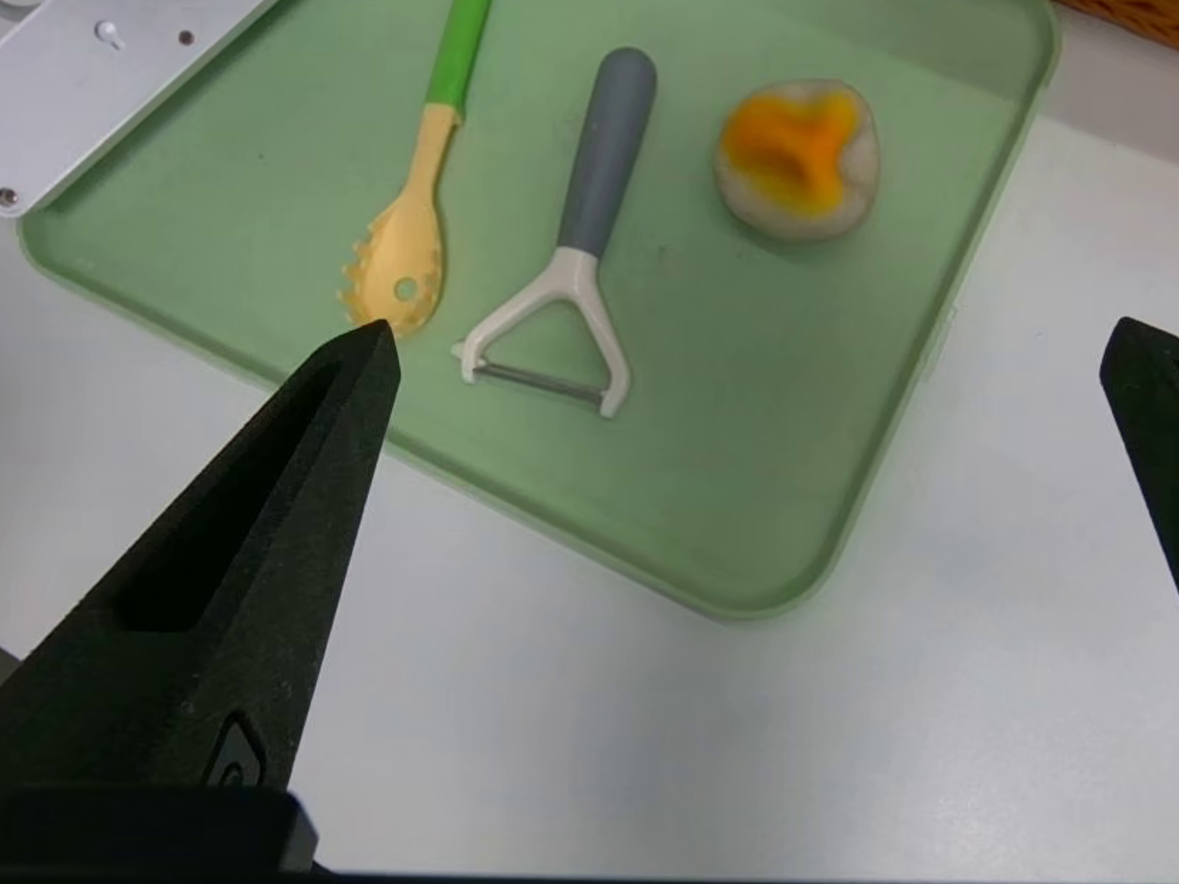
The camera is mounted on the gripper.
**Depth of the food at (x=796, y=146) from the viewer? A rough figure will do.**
32 cm

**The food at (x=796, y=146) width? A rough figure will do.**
6 cm

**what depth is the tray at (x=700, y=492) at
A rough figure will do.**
34 cm

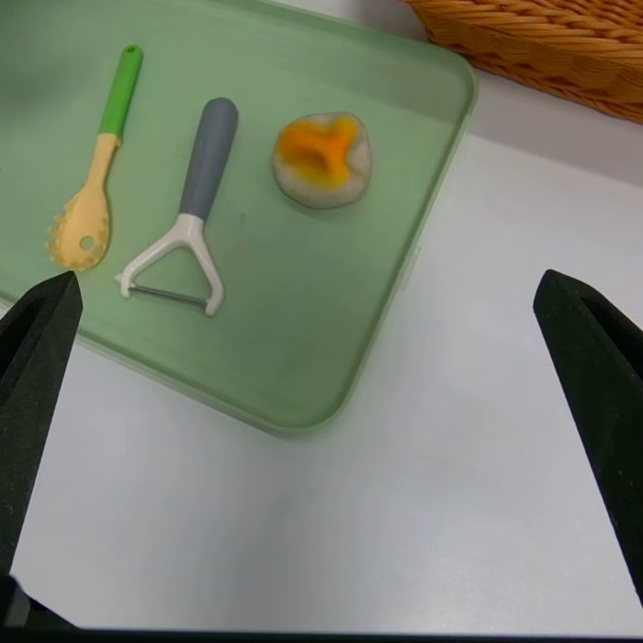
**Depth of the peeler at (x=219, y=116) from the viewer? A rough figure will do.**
38 cm

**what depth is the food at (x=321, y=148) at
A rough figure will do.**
34 cm

